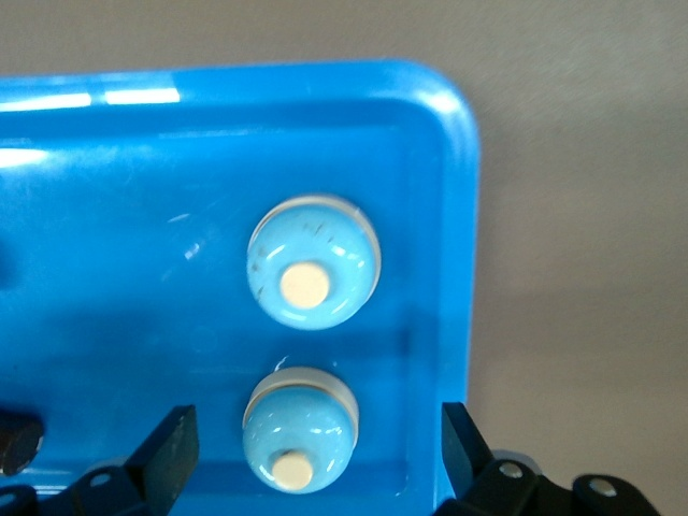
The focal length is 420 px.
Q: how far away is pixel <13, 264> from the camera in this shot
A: 22.0 cm
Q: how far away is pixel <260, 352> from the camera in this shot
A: 22.8 cm
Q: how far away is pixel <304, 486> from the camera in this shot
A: 19.7 cm
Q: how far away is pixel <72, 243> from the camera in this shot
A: 21.5 cm
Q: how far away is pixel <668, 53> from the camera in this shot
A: 17.9 cm
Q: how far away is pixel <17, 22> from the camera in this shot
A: 19.0 cm
